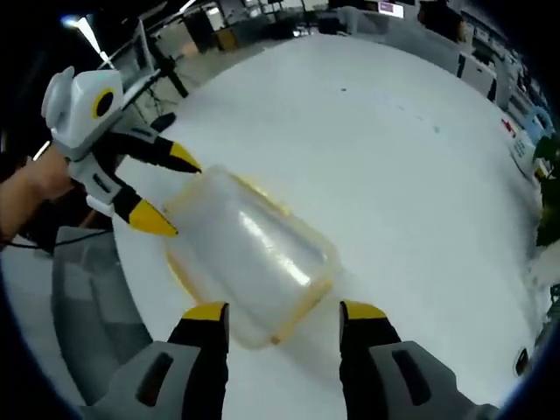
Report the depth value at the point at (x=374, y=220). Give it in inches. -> Depth: 8.0 inches.
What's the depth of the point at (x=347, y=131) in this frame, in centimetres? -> Approximately 26.6 centimetres.
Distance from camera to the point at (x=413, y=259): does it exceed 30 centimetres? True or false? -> False.
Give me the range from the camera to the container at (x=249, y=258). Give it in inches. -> About 8.5 inches.
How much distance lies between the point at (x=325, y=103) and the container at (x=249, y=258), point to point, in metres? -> They're about 0.308 metres apart.
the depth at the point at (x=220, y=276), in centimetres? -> Roughly 21.4 centimetres from the viewpoint.
